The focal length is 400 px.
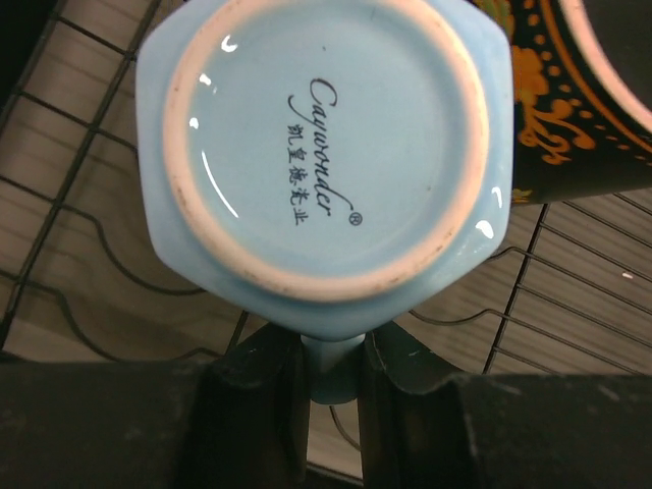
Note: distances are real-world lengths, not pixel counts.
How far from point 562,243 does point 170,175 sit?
232 mm

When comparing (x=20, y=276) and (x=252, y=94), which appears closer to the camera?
(x=252, y=94)

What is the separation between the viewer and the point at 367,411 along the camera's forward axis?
0.095 meters

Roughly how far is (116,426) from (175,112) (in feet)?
0.164

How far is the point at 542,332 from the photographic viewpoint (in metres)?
0.227

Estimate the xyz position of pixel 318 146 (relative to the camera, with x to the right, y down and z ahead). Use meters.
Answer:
(-0.002, -0.017, 0.067)

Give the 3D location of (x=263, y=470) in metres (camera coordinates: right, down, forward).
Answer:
(-0.013, 0.044, 0.077)

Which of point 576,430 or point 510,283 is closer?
point 576,430

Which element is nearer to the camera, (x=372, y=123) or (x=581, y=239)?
(x=372, y=123)

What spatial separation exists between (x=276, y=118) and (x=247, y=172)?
0.010 m

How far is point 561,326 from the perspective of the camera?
0.763ft

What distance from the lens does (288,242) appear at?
0.066m

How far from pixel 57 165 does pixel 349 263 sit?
180 millimetres

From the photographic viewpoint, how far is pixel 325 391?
11.0 cm

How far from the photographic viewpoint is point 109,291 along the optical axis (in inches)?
7.39

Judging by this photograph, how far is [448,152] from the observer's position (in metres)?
0.068

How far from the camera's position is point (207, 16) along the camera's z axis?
2.73 inches

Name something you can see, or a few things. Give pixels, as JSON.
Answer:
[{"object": "dark ornamented cup", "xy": [581, 92]}]
